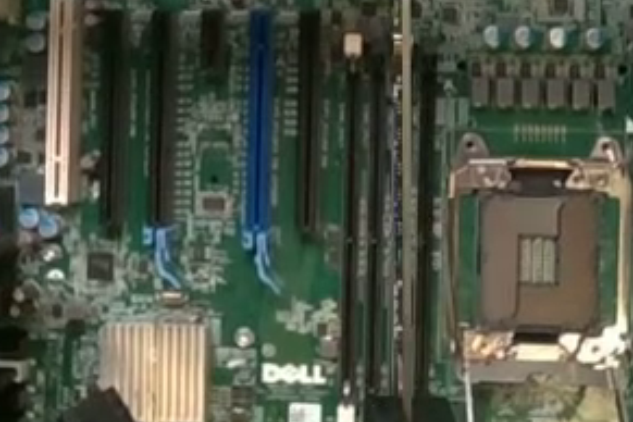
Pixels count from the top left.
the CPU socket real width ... 0.076 metres.
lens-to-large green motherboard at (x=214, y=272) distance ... 0.360 metres.
